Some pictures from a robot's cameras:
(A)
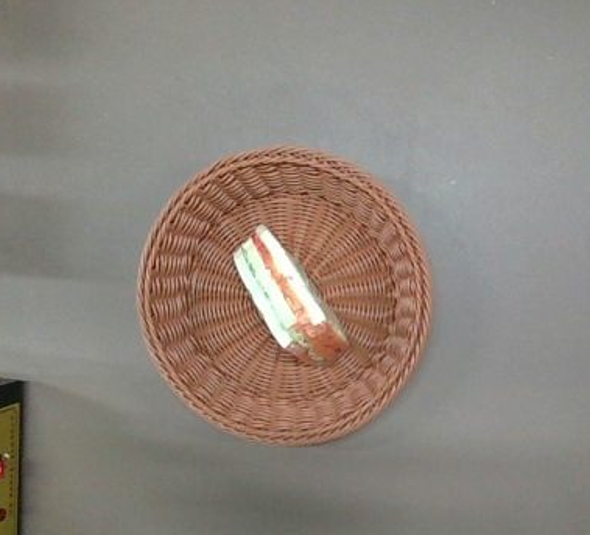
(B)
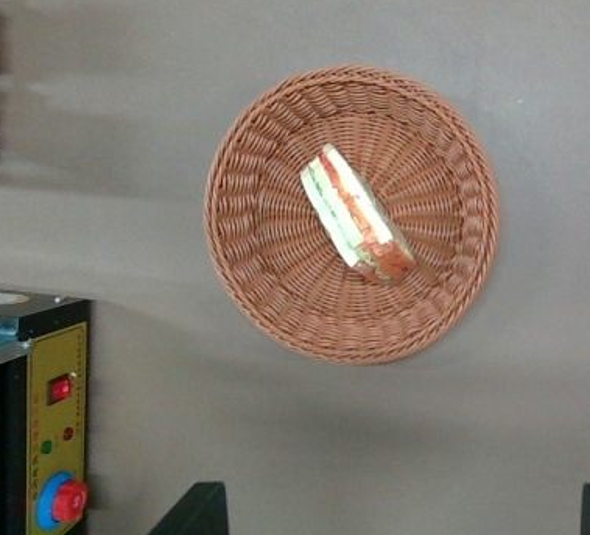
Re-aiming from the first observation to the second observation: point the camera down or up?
Down
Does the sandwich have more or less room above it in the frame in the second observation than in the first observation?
Less
